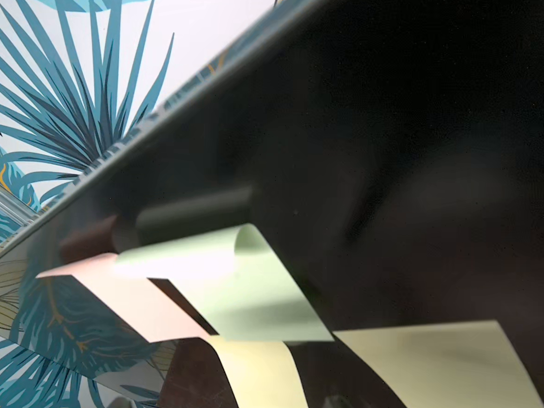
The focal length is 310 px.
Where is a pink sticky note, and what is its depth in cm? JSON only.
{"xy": [132, 297], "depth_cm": 15.5}
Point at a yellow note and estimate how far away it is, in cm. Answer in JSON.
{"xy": [451, 369], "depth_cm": 11.5}
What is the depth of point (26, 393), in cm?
68.5
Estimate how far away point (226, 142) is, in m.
0.069
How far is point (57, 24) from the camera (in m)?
0.440
